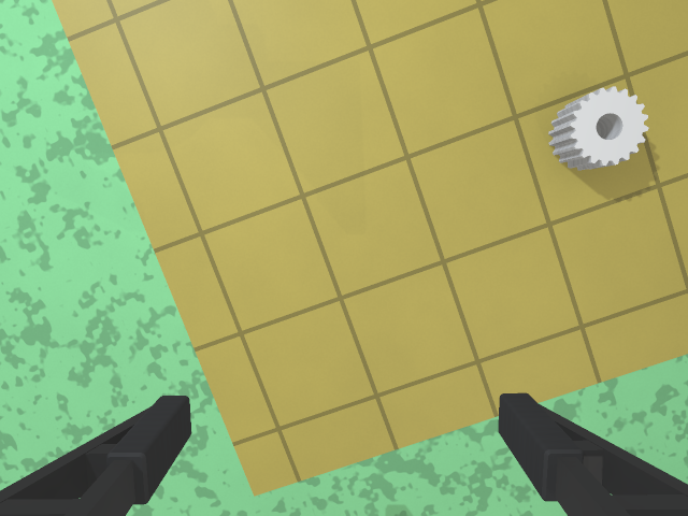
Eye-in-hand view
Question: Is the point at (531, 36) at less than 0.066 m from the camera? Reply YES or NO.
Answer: NO

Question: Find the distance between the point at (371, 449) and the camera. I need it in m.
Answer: The depth is 0.184 m.

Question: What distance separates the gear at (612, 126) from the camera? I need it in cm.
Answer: I'd estimate 15.6 cm.

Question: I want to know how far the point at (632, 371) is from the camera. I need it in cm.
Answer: 17.7 cm.

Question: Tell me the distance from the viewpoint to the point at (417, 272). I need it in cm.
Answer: Depth: 17.5 cm.

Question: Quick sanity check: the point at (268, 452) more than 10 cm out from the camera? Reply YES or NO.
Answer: YES

